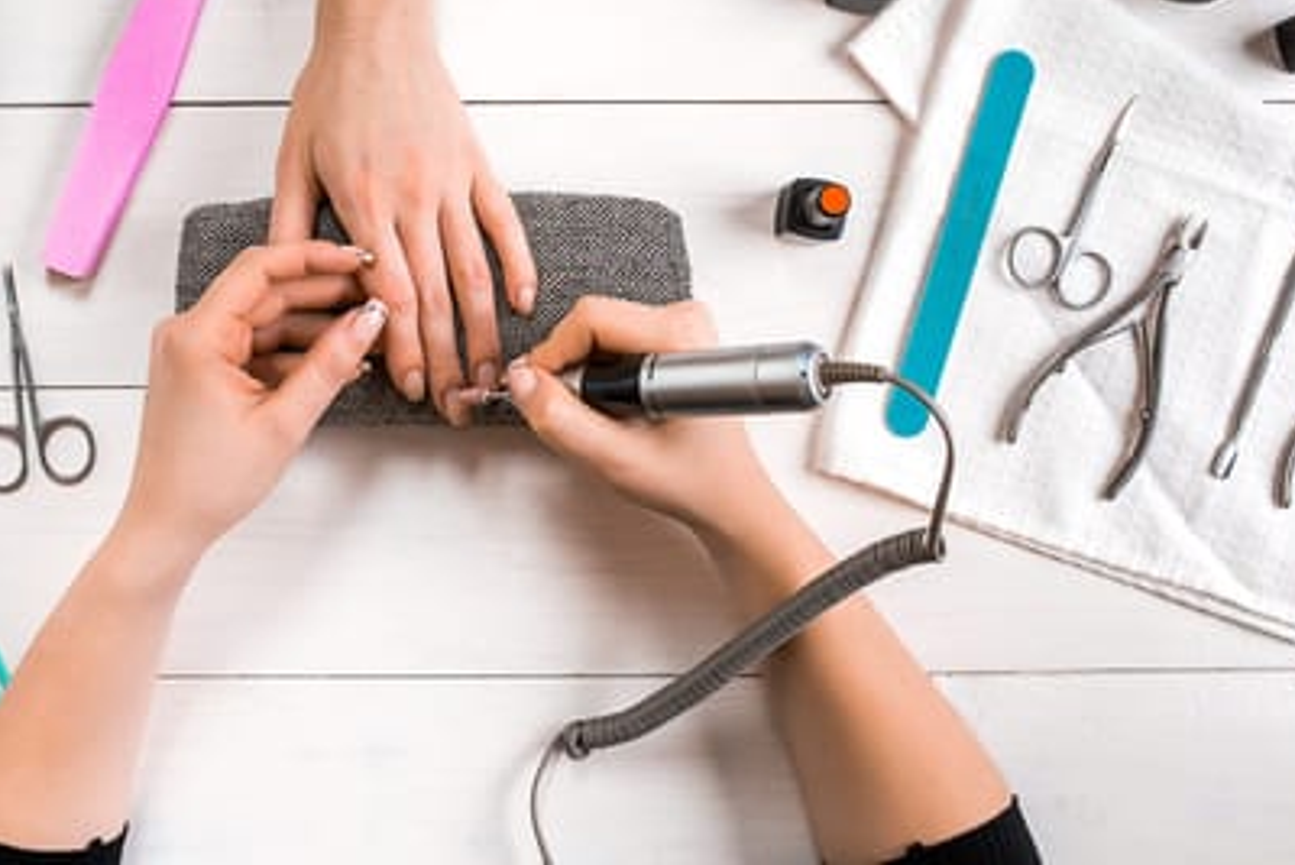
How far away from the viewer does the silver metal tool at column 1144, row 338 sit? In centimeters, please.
The silver metal tool at column 1144, row 338 has a depth from the camera of 74.4 centimeters.
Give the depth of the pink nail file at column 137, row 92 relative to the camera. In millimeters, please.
The range from the camera to the pink nail file at column 137, row 92 is 752 millimeters.
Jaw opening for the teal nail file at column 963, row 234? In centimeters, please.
Edge to edge, the teal nail file at column 963, row 234 spans 1.7 centimeters.
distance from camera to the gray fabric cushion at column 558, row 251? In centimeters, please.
The range from the camera to the gray fabric cushion at column 558, row 251 is 71.2 centimeters.
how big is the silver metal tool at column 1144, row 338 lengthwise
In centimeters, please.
The real-world length of the silver metal tool at column 1144, row 338 comes to approximately 12.8 centimeters.
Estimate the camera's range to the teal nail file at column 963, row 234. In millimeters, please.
Along the camera's viewing axis, the teal nail file at column 963, row 234 is 753 millimeters out.
